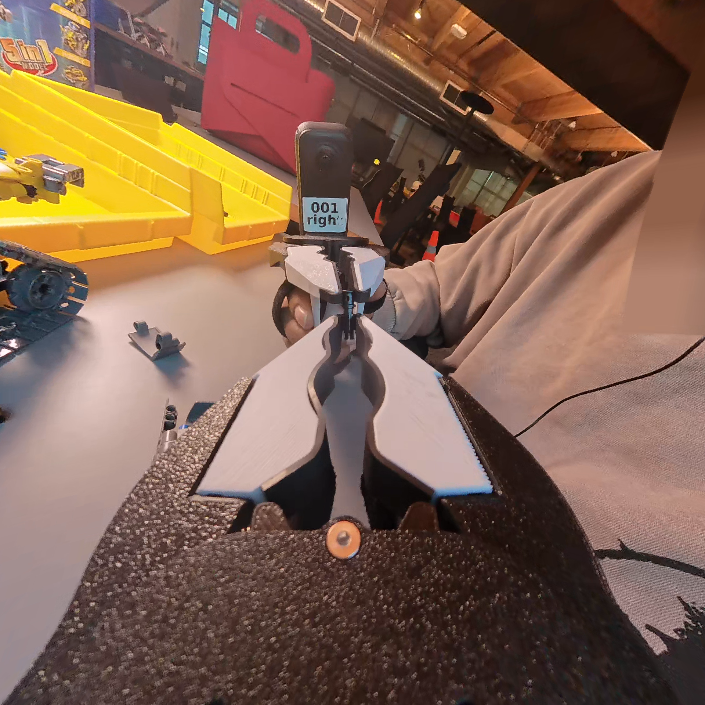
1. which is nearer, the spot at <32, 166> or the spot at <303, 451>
That would be the spot at <303, 451>.
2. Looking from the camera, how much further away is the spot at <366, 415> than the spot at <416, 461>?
That's about 233 mm.
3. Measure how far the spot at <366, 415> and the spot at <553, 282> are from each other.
roughly 213 mm
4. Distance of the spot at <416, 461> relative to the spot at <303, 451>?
Roughly 28 mm.
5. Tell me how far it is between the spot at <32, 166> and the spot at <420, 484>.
Somewhere around 301 mm.
